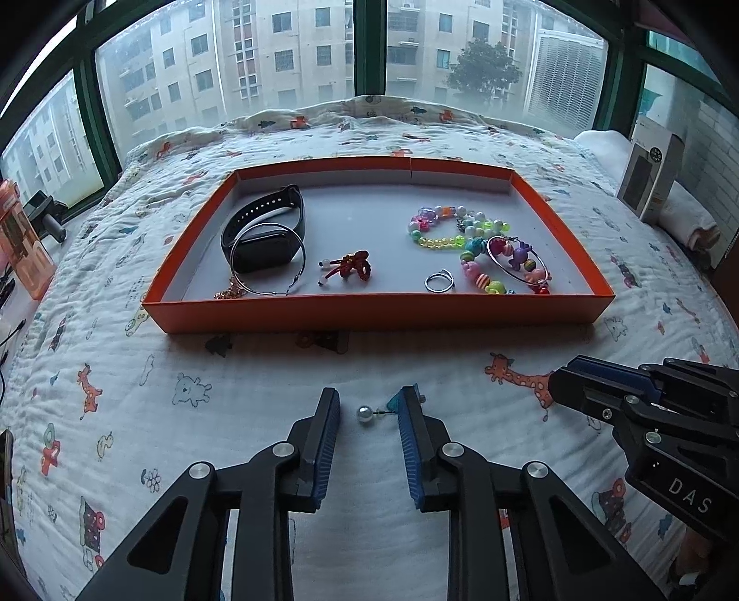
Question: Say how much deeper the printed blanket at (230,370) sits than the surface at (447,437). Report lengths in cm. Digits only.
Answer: 5.2

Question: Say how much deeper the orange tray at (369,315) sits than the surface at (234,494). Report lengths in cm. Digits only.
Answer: 8.0

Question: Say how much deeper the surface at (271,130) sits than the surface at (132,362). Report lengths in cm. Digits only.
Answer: 26.5

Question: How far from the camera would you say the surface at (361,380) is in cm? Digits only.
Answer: 13.9

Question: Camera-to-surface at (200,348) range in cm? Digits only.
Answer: 14.9

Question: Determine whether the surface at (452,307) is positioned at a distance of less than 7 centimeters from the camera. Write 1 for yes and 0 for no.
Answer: 0

